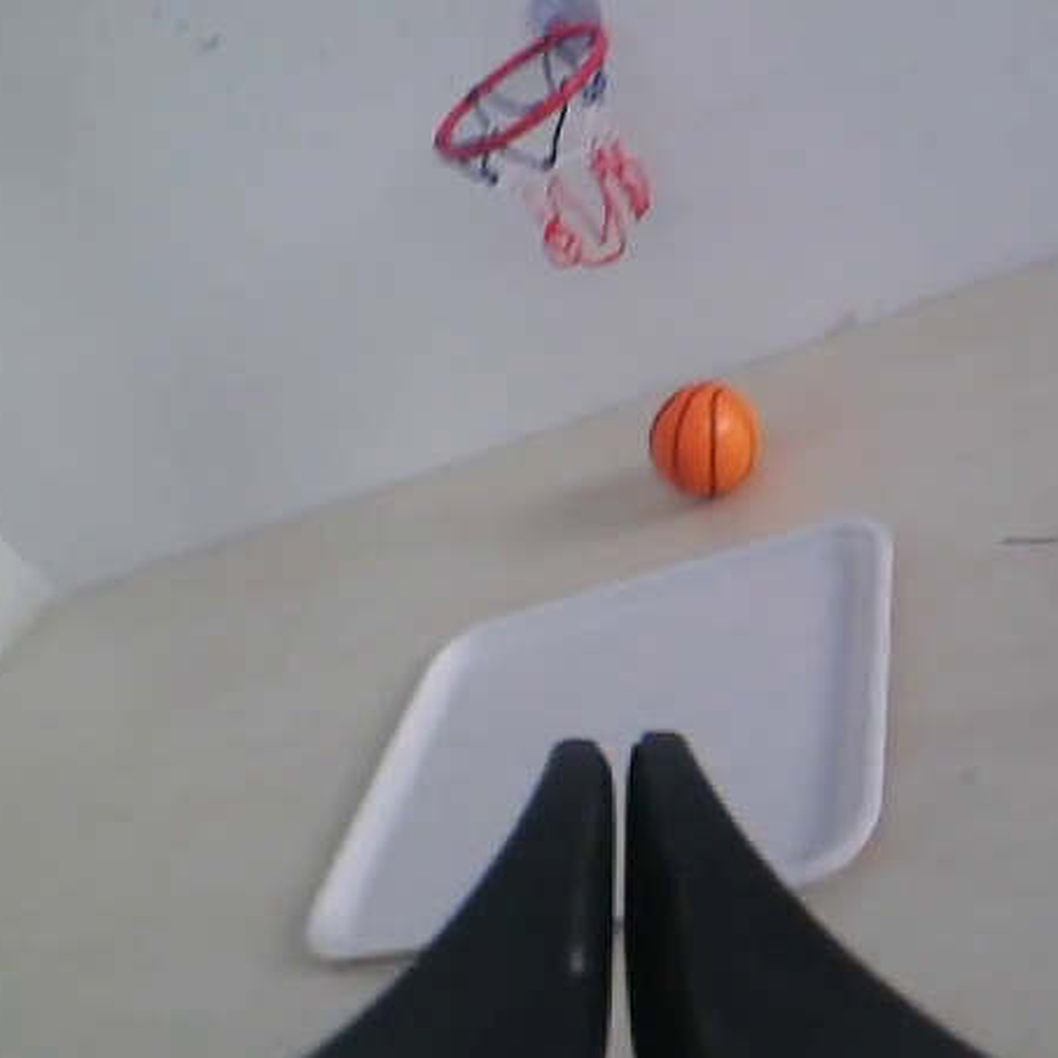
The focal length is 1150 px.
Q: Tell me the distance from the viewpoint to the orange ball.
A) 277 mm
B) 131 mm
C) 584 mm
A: C
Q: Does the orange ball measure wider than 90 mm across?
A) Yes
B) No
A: B
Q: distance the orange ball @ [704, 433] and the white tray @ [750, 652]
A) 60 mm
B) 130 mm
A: B
